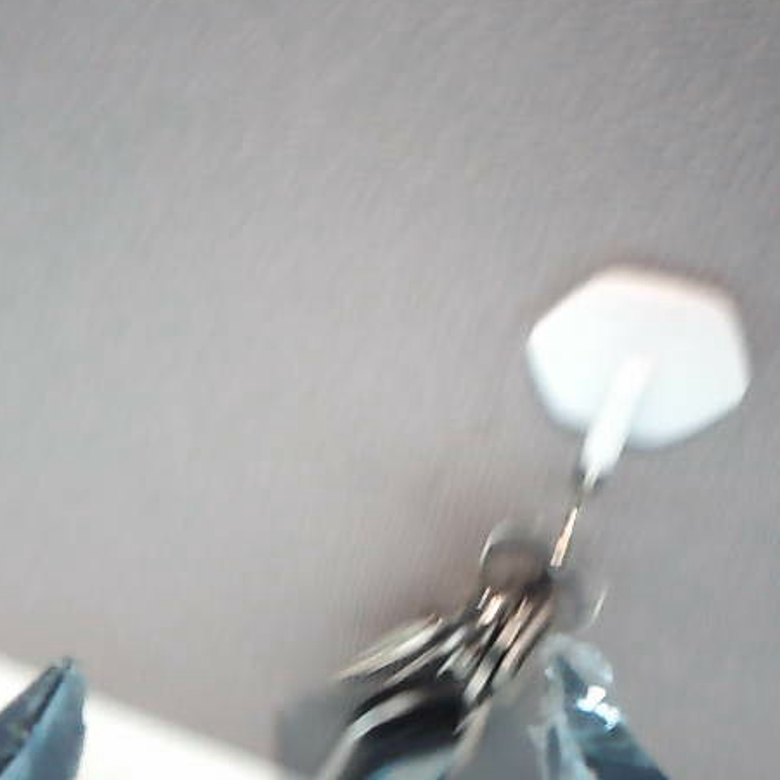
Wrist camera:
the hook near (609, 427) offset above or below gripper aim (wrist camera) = up 0.007m
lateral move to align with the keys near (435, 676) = right 0.018m
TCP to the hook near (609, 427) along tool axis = 0.041m
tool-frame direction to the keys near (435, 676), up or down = down
